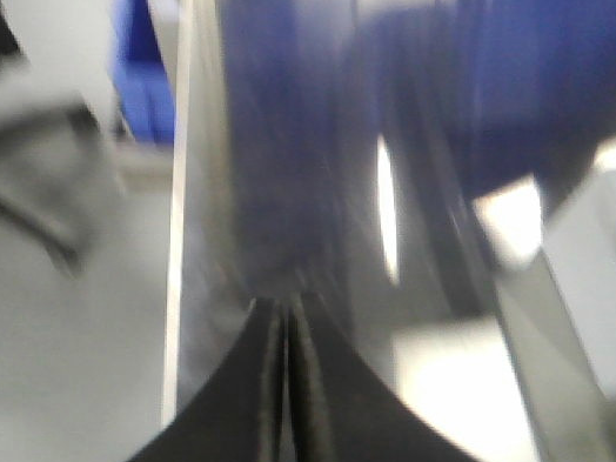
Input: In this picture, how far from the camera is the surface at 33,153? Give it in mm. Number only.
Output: 1302
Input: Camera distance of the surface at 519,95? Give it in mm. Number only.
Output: 375
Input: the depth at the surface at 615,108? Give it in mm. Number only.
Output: 374
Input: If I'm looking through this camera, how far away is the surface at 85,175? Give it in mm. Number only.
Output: 1284
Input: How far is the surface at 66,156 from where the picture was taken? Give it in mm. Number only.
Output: 1304
